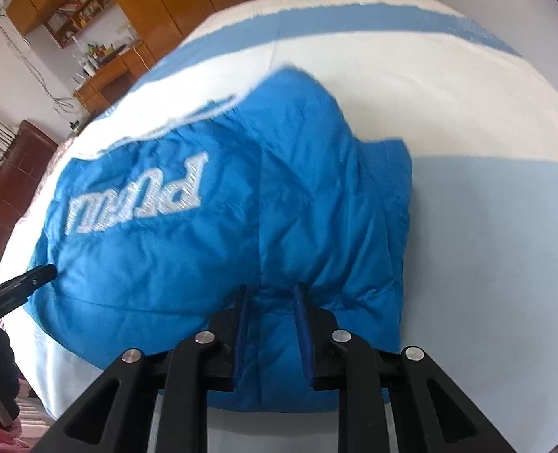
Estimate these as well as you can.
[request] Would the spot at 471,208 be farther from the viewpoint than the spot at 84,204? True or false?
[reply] False.
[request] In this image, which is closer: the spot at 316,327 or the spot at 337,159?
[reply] spot at 316,327
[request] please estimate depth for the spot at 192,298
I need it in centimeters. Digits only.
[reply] 12.7
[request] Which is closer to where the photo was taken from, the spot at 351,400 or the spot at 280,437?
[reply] spot at 351,400
